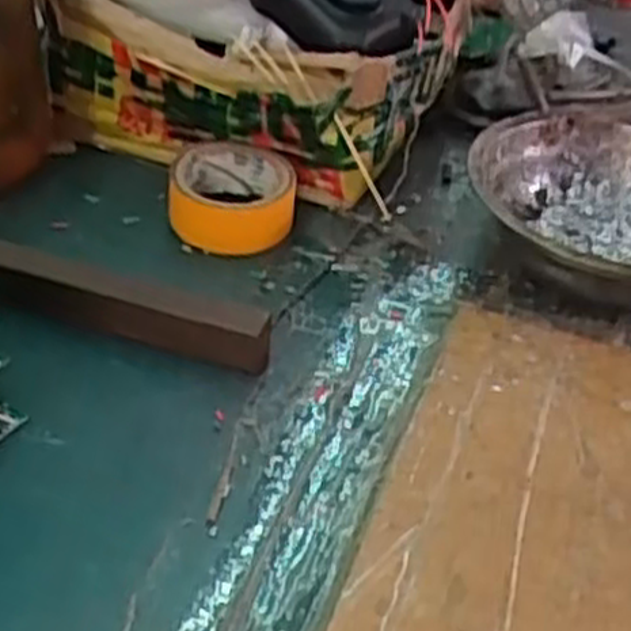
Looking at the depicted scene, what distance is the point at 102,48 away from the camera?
47.6cm

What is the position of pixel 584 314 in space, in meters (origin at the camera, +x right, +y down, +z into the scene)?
(0.111, -0.001, 0.435)

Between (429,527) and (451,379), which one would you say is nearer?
(429,527)

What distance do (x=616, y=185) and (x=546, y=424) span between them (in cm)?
17.1

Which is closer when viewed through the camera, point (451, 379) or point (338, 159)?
point (451, 379)

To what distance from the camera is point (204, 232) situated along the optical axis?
44.4 cm

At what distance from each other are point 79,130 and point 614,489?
0.989 feet

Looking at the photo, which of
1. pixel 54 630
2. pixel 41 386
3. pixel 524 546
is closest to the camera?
pixel 54 630

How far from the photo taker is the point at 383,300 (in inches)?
17.05

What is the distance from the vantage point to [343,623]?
305 millimetres

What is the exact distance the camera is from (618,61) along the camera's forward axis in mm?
630

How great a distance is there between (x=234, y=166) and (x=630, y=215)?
182 millimetres

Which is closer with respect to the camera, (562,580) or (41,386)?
(562,580)

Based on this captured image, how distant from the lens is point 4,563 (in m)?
0.315

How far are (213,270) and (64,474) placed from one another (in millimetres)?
128

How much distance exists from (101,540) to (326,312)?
5.60 inches

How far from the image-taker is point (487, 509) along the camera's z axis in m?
0.345

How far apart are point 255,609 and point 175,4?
0.290m

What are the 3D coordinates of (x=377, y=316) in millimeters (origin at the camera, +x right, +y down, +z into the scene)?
(25, 1, 426)

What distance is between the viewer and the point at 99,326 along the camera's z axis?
1.321 feet

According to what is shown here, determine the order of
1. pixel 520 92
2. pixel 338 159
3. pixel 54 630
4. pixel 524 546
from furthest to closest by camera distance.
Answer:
pixel 520 92 → pixel 338 159 → pixel 524 546 → pixel 54 630

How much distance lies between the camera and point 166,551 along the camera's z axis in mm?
326

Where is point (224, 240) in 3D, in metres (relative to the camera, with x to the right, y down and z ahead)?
(-0.038, -0.031, 0.447)
